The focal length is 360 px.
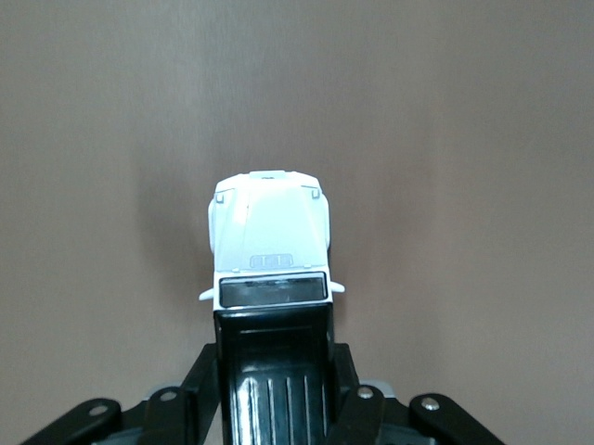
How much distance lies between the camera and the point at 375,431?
0.091 metres

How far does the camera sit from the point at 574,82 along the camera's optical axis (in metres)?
0.189

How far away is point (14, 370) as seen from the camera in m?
0.166

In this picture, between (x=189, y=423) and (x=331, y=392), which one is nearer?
(x=189, y=423)

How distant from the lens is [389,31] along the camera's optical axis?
177mm

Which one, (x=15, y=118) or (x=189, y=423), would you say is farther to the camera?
(x=15, y=118)

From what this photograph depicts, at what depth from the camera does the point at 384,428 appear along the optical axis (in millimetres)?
104

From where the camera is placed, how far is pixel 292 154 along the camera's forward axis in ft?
0.575

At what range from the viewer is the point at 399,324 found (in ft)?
0.609

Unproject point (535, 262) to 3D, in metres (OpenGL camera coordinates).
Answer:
(0.127, -0.020, -0.192)

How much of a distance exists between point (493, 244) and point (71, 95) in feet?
0.721

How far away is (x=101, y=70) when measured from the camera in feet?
0.538

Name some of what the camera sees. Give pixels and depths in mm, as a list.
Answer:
- jeep (269, 232): 146 mm

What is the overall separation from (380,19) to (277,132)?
7.6 centimetres

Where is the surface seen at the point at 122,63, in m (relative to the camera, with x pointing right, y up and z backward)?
(-0.082, 0.075, -0.165)

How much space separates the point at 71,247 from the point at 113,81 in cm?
8.0

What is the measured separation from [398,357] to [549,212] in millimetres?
112
